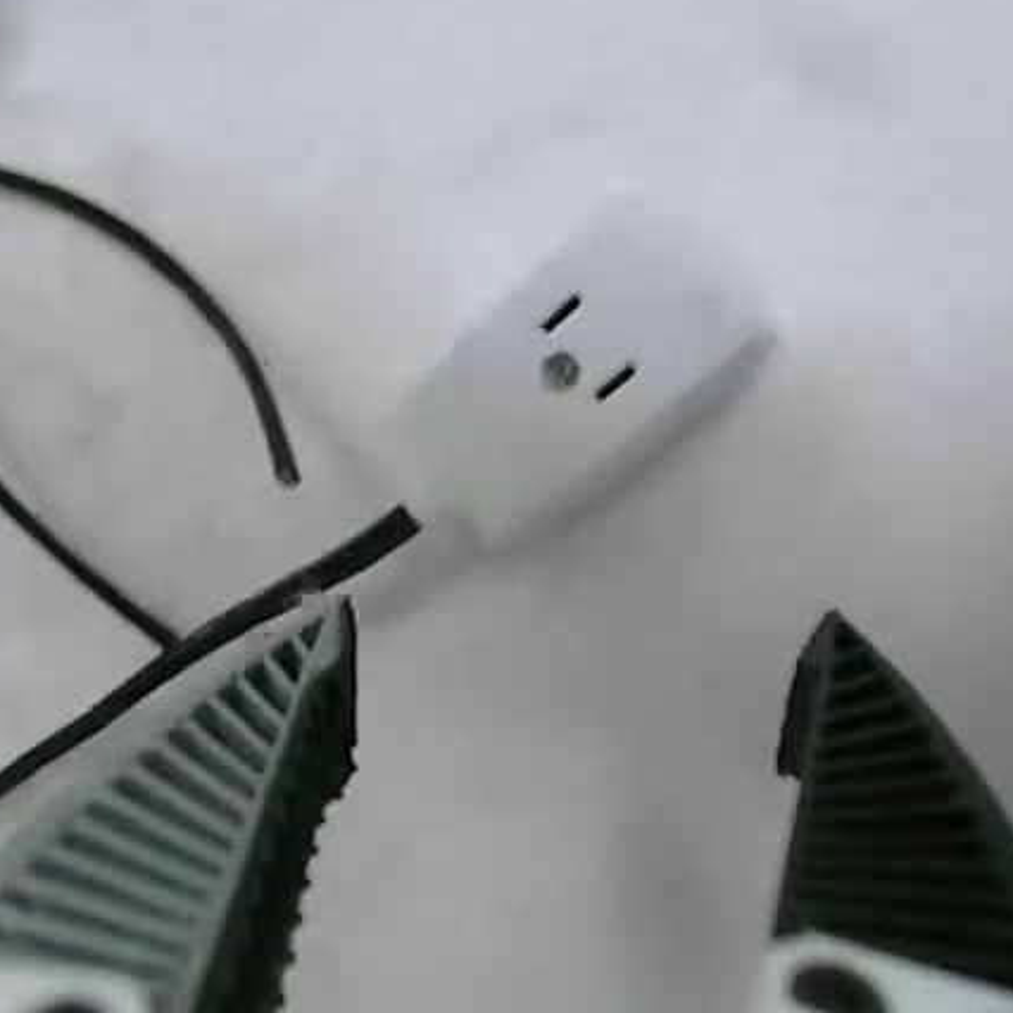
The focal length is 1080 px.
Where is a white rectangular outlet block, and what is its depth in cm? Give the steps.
Position in the image: (631, 334)
Edge pixels: (422, 518), (715, 257)
Span in pixels = √((715 - 422)² + (518 - 257)²) = 392 px
Actual span ≈ 5.7 cm
Depth = focal length × actual span / span in pixels = 1080 × 5.7 / 392 = 15.7 cm
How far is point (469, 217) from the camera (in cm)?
15.9
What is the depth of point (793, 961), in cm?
7.7
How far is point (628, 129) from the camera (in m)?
0.151
